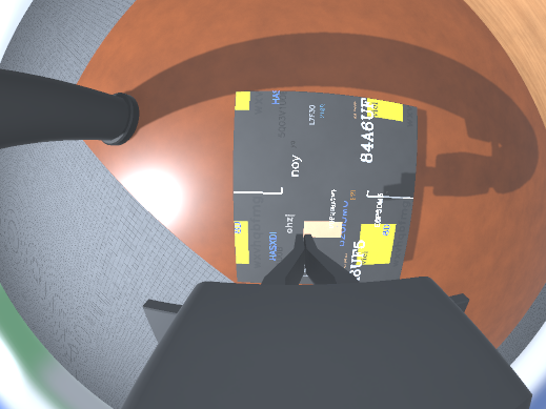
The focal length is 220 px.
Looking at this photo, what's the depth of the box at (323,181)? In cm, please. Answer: 25.6
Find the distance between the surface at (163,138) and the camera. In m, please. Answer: 0.309
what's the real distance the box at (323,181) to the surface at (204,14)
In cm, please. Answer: 33.9
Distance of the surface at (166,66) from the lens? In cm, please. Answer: 28.7
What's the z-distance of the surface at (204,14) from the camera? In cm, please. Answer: 26.6
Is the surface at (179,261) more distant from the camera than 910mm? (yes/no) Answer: yes
